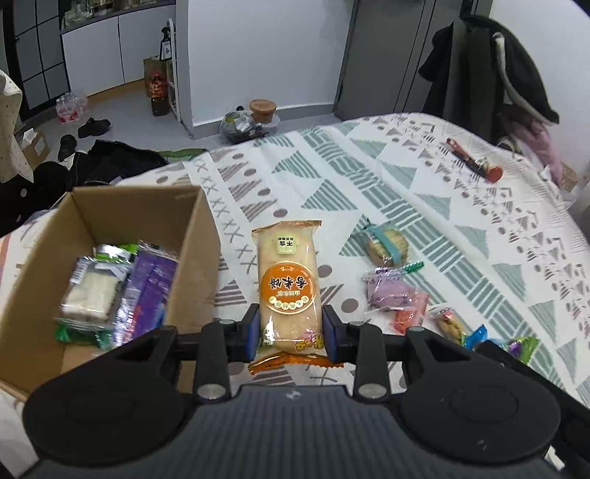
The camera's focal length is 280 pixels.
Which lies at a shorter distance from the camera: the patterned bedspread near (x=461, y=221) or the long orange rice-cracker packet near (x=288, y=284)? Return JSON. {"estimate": "long orange rice-cracker packet"}
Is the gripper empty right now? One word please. No
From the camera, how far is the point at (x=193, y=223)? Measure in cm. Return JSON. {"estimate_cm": 19.5}
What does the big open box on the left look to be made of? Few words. Brown cardboard
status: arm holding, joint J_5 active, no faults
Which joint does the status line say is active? The status line says joint J_5 is active.
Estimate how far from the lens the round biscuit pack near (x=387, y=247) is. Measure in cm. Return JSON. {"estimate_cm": 29.7}
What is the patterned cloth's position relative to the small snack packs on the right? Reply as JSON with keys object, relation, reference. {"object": "patterned cloth", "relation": "under", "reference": "small snack packs"}
